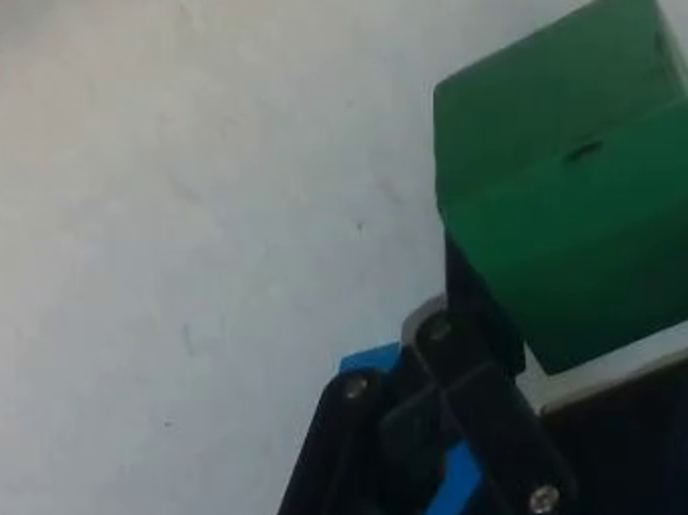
Which is more close to camera, the spot at pixel (382, 59) or the spot at pixel (105, 317)? Reply in plain English.

In this photo, of the spot at pixel (382, 59) and the spot at pixel (105, 317), the one closer to the camera is the spot at pixel (382, 59).

Estimate how far from the lens the spot at pixel (15, 179) is. Give it in millimeters. Reply in plain English.

From the viewpoint of this photo, the spot at pixel (15, 179) is 407 mm away.

Guess how far the spot at pixel (129, 237) is from the lens. Give it in millimeters. Reply in plain English.

In camera coordinates, the spot at pixel (129, 237) has a depth of 415 mm.

What's the range from the camera to the spot at pixel (384, 127) in millimeters? Reply in plain English.

From the viewpoint of this photo, the spot at pixel (384, 127) is 377 mm away.

So how far away from us is the spot at pixel (41, 379) in this picture in millimeters? Reply in plain English.

Along the camera's viewing axis, the spot at pixel (41, 379) is 460 mm out.

Find the depth of the spot at pixel (179, 421). Give it in millimeters. Reply in plain English.

The estimated depth of the spot at pixel (179, 421) from the camera is 463 mm.

